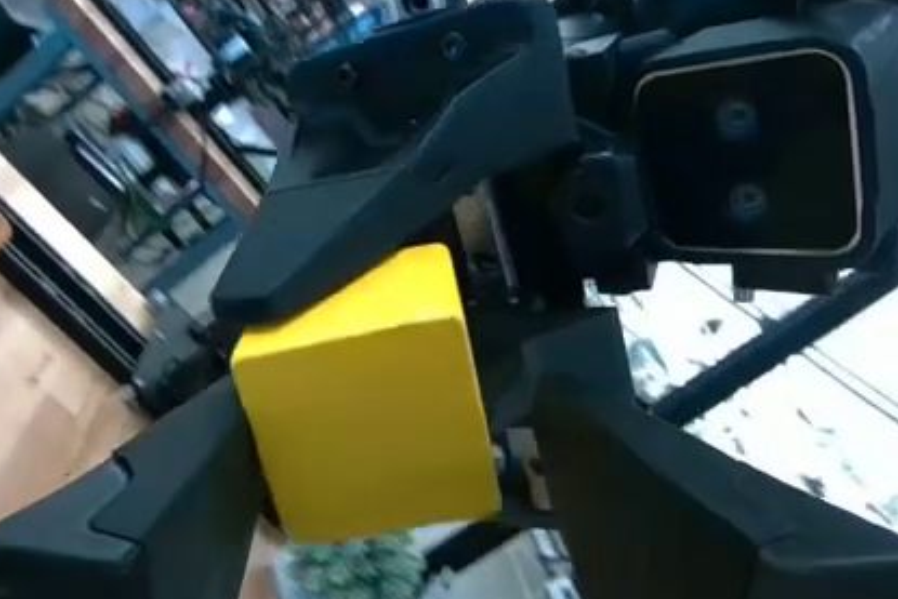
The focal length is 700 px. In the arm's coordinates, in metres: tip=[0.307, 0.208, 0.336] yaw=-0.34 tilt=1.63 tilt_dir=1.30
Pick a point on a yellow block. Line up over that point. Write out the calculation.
Yellow block: pixel (358, 392)
Spot straight below the gripper: below the picture
Gap right in the picture ≈ -0.012 m
Gap up in the picture ≈ -0.012 m (measured in the arm's xy plane; from this camera angle, the point appears above the landing spot)
Picture right, in the arm's axes = (cos(yaw), sin(yaw)) = (cos(-0.34), sin(-0.34)) = (0.943, -0.333)
Picture up, in the arm's axes = (-sin(yaw), cos(yaw)) = (0.333, 0.943)
Move = gap right * picture right + gap up * picture up = -0.012 * (0.943, -0.333) + (-0.012) * (0.333, 0.943) = (-0.015, -0.007) m
Goal = tip + move = (0.307, 0.208) + (-0.015, -0.007) = (0.292, 0.201) m
Distance to move = sqrt((-0.015)^2 + (-0.007)^2) = 0.017 m
Already lined up (within 0.02 m)? 0.017 < 0.02, so yes
